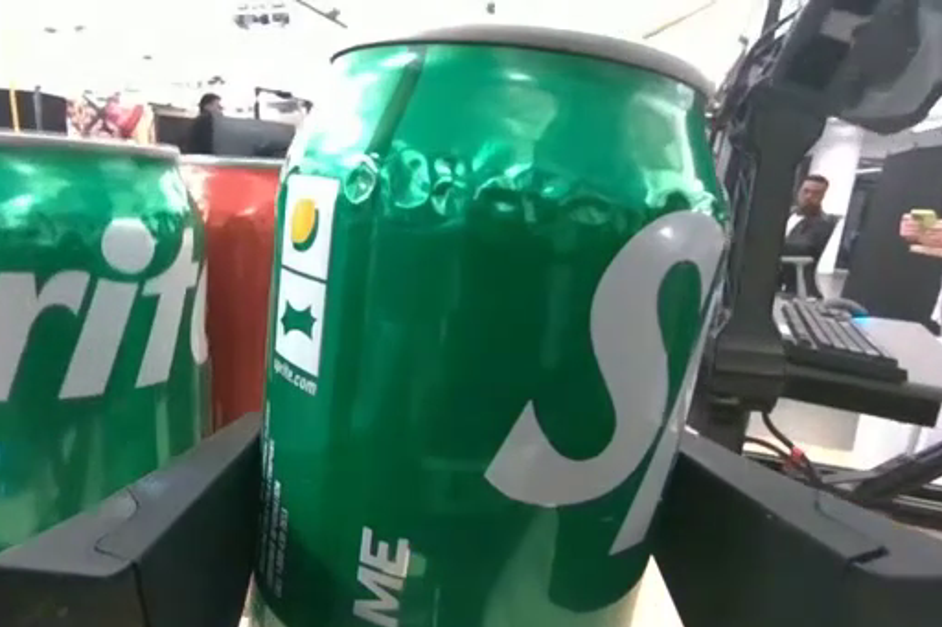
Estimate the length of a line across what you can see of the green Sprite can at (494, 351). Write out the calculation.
Real size ≈ 5.6 cm
Endpoints: (270, 335), (696, 366)
Apparent size = √((696 − 270)² + (366 − 335)²) = 427 px
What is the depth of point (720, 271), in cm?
7.5
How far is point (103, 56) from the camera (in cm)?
483.6
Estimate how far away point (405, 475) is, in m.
0.072
